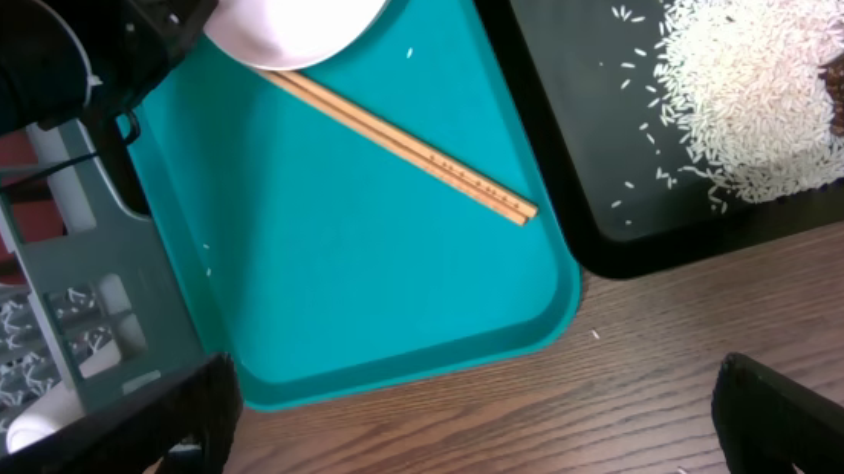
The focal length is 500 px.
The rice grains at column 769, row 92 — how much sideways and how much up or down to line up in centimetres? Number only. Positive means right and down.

(14.5, -1.7)

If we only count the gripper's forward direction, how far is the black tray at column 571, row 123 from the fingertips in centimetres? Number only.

20.0

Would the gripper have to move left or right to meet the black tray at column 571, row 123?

right

